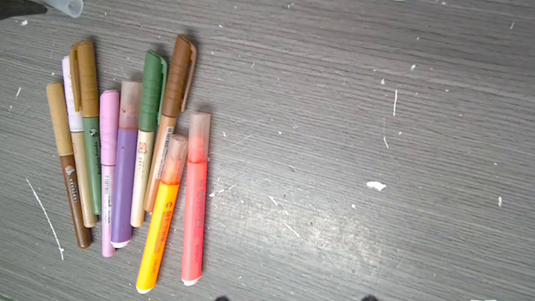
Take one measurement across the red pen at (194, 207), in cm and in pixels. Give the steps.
Physical size ≈ 13.3 cm
Edges: (190, 285), (200, 112)
Size in pixels = √((200 - 190)² + (285 - 112)²) = 173 px
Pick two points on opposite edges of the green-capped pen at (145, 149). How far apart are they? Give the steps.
Physical size ≈ 13.8 cm
Edges: (137, 227), (157, 54)
Size in pixels = √((157 - 137)² + (227 - 54)²) = 174 px
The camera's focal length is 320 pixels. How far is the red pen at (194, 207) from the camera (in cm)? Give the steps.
Depth = focal length · physical size / size in pixels = 320 · 13.3 / 173 = 24.6 cm
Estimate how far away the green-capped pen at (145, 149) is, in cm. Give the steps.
Depth = focal length · physical size / size in pixels = 320 · 13.8 / 174 = 25.4 cm
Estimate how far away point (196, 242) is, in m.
0.261
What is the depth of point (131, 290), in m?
0.298
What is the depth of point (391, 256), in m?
0.237
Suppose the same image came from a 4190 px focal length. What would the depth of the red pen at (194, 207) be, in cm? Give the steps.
Depth = focal length · physical size / size in pixels = 4190 · 13.3 / 173 = 322.1 cm
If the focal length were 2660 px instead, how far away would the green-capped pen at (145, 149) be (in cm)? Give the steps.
Depth = focal length · physical size / size in pixels = 2660 · 13.8 / 174 = 211.0 cm
